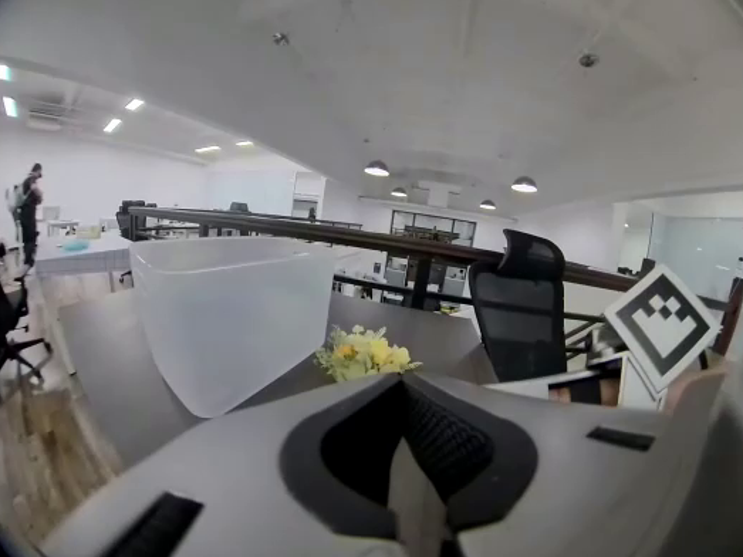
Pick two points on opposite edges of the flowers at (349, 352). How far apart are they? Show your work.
Physical size ≈ 16.7 cm
Endpoints: (314, 357), (399, 346)
Size in the image = √((399 - 314)² + (357 - 346)²) = 86 px
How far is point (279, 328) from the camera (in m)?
0.331
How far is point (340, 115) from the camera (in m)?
3.884
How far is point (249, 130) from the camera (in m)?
2.666
